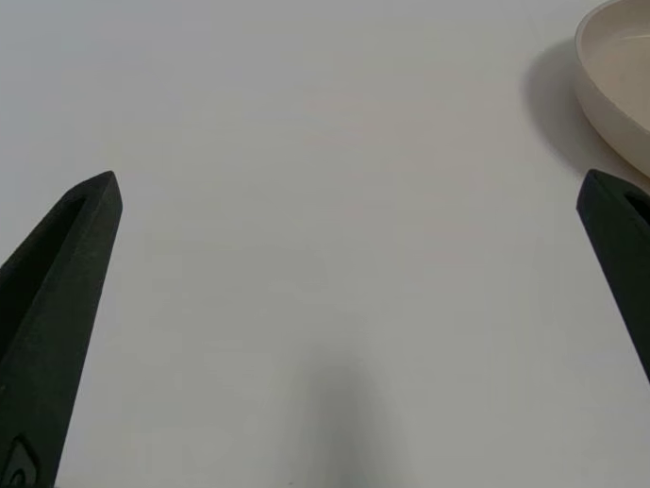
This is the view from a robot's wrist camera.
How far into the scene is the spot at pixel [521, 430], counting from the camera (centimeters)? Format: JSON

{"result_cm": 19.5}

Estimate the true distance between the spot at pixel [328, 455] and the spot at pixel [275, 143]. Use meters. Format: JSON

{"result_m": 0.161}

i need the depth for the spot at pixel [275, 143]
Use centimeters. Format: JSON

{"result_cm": 29.8}

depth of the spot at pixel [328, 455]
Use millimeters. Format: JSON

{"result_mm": 187}

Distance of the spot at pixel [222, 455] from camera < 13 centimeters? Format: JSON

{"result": false}

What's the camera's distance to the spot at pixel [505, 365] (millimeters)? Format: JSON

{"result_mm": 212}

